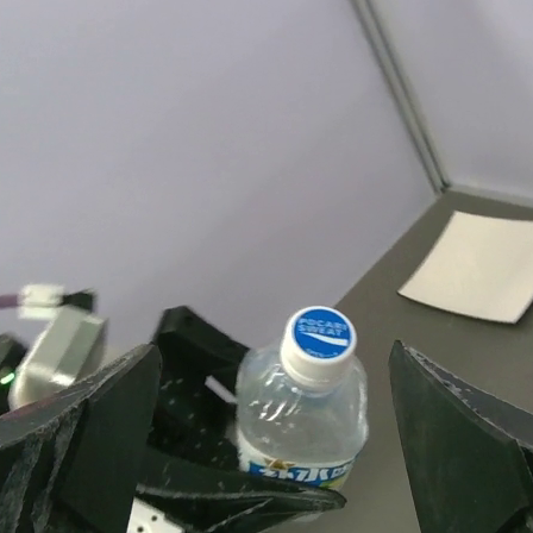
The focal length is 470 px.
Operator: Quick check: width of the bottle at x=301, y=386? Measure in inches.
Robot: About 2.5 inches
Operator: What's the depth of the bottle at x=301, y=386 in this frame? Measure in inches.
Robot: About 8.1 inches
